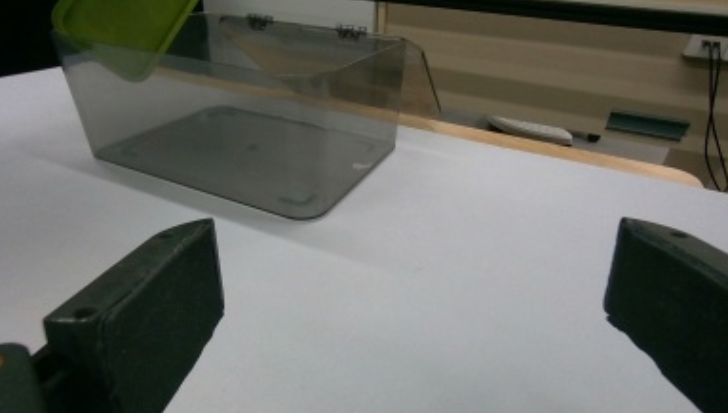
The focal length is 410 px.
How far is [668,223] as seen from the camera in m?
0.302

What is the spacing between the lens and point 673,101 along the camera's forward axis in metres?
1.155

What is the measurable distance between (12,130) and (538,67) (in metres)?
1.300

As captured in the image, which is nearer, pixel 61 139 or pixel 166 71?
pixel 166 71

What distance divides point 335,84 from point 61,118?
336 millimetres

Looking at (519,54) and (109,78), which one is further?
(519,54)

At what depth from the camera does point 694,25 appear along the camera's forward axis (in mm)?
827

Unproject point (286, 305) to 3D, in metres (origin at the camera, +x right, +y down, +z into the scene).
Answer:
(-0.040, 0.052, 0.216)

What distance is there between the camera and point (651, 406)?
0.172 m

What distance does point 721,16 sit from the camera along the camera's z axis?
0.800 meters

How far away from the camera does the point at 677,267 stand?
2.86 inches

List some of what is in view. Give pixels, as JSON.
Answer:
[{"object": "clear smoky plastic box", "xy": [232, 130]}]

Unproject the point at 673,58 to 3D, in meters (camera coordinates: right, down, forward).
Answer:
(0.856, -0.410, 1.105)

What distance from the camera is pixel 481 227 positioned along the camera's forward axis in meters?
0.286

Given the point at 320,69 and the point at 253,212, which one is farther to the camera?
the point at 320,69

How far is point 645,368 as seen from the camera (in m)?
0.189

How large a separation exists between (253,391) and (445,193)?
0.209 metres

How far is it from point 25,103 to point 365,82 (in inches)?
15.82
